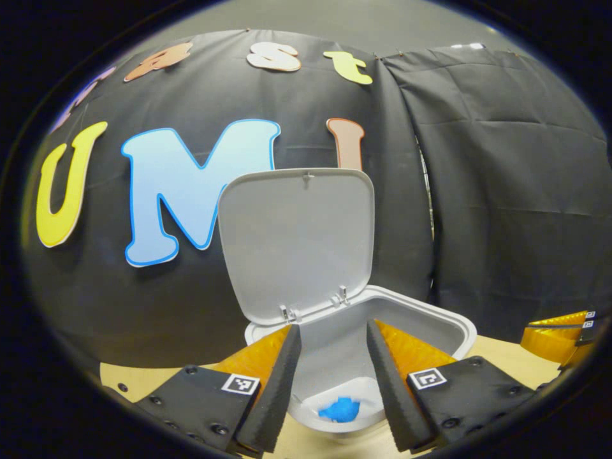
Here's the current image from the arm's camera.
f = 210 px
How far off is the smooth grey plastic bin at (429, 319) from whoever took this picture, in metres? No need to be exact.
Approximately 0.18 metres

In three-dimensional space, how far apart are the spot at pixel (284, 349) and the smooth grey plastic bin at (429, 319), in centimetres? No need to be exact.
Approximately 18 centimetres

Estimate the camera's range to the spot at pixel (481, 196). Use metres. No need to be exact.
Approximately 0.48 metres

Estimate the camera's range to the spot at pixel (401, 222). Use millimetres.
Approximately 655 millimetres

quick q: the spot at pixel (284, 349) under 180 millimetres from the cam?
Yes

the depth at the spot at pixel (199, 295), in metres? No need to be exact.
Approximately 0.38 metres

